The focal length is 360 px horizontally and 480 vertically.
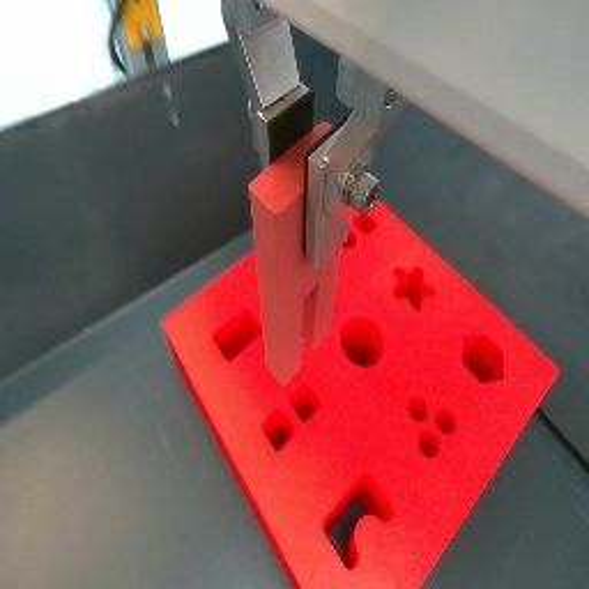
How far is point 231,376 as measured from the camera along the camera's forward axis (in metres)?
0.277

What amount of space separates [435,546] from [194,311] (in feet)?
0.717

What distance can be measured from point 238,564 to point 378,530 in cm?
10.6

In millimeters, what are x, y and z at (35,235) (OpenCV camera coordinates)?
(-213, -37, 300)

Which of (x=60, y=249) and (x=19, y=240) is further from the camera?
(x=60, y=249)

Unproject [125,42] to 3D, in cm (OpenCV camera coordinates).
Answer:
(-15.2, -17.7, 33.4)

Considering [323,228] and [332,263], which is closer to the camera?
[323,228]

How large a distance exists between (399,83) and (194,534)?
27.5 centimetres

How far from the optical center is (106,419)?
1.024ft

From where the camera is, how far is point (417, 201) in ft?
1.272

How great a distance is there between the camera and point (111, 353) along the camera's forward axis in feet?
1.126

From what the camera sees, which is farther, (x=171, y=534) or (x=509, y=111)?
(x=171, y=534)

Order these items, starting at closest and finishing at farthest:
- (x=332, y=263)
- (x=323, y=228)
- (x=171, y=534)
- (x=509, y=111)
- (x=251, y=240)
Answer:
(x=509, y=111) → (x=323, y=228) → (x=332, y=263) → (x=171, y=534) → (x=251, y=240)

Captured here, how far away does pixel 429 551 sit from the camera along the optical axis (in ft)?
0.719

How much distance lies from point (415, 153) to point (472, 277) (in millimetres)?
120

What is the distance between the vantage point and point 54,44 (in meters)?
0.339

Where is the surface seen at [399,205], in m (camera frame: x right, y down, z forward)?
(0.125, -0.074, 0.401)

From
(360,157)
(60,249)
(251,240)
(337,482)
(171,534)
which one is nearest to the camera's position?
(360,157)

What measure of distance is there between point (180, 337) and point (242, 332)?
5.5cm

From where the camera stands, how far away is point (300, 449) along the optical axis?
25.0cm

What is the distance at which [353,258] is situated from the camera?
0.334 m

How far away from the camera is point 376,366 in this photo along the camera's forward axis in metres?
0.280

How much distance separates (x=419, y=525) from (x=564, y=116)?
21.8 cm
